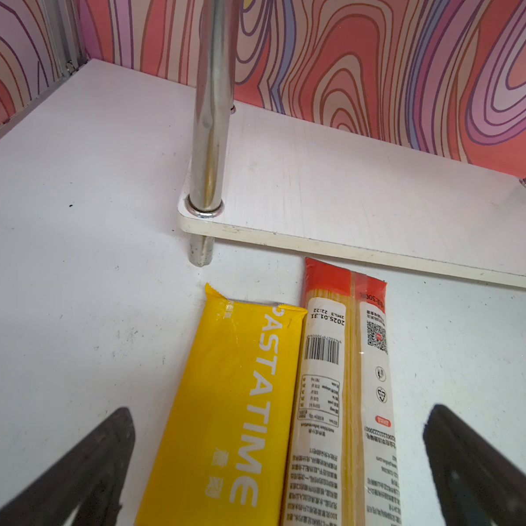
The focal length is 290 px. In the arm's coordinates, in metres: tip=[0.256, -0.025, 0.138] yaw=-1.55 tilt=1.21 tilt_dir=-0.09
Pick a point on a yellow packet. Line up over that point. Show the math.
Yellow packet: at (220, 463)
Going straight down, the gripper lands at: (226, 479)
Gap right in the image ~ -0.004 m
Gap up in the image ~ 0.007 m
Image right, in the arm's axes = (cos(yaw), sin(yaw)) = (cos(-1.55), sin(-1.55)) = (0.021, -1.000)
Image up, in the arm's axes = (-sin(yaw), cos(yaw)) = (1.000, 0.021)
Move = gap right * image right + gap up * image up = -0.004 * (0.021, -1.000) + 0.007 * (1.000, 0.021) = (0.007, 0.004) m
Target = tip + move = (0.256, -0.025) + (0.007, 0.004) = (0.263, -0.021) m
Length of the move = sqrt(0.007**2 + 0.004**2) = 0.008 m
Already lined up (within 0.02 m)? 0.008 < 0.02, so yes
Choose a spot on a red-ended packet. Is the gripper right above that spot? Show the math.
Red-ended packet: at (342, 488)
Going straight down, the gripper lands at: (226, 479)
Gap right in the image ~ 0.070 m
Gap up in the image ~ -0.004 m
Image right, in the arm's axes = (cos(yaw), sin(yaw)) = (cos(-1.55), sin(-1.55)) = (0.021, -1.000)
Image up, in the arm's axes = (-sin(yaw), cos(yaw)) = (1.000, 0.021)
Move = gap right * image right + gap up * image up = 0.070 * (0.021, -1.000) + (-0.004) * (1.000, 0.021) = (-0.003, -0.070) m
Target = tip + move = (0.256, -0.025) + (-0.003, -0.070) = (0.253, -0.095) m
Length of the move = sqrt((-0.003)**2 + (-0.070)**2) = 0.070 m
Lined up (within 0.02 m)? 0.070 >= 0.02, so no
